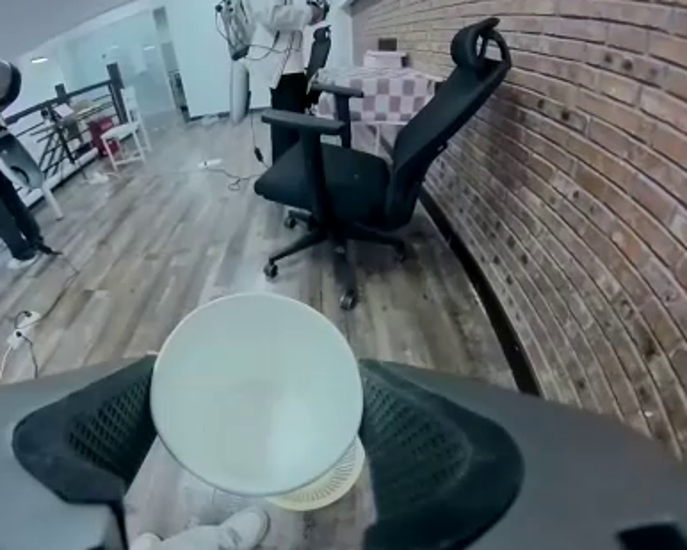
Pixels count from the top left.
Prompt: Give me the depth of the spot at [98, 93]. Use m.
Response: Roughly 2.42 meters.

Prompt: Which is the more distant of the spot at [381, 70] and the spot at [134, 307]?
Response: The spot at [381, 70].

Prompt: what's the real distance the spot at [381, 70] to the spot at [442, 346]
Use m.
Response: Roughly 1.50 meters.

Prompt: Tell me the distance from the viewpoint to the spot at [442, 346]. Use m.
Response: Roughly 1.05 meters.

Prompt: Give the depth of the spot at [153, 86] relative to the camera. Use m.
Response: Roughly 3.07 meters.

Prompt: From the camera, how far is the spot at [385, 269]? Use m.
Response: Roughly 1.32 meters.

